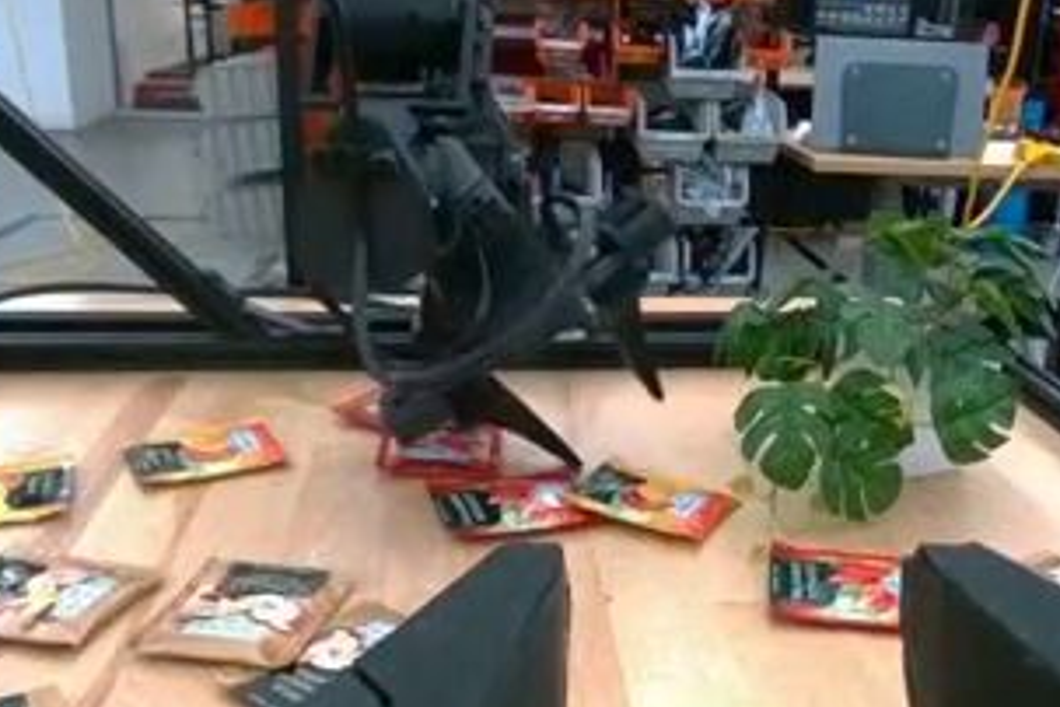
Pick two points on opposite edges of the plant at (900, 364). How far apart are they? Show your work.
Physical span ≈ 11.1 cm
Opposite edges: (847, 282), (965, 464)
Span in pixels = √((965 - 847)² + (464 - 282)²) = 217 px
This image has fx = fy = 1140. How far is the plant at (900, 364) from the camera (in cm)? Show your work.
Depth = focal length × physical span / span in pixels = 1140 × 11.1 / 217 = 58.3 cm
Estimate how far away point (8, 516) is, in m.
0.526
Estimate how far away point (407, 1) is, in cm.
51.0
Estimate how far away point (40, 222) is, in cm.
364.7
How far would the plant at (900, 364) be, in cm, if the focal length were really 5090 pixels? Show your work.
Depth = focal length × physical span / span in pixels = 5090 × 11.1 / 217 = 260.4 cm
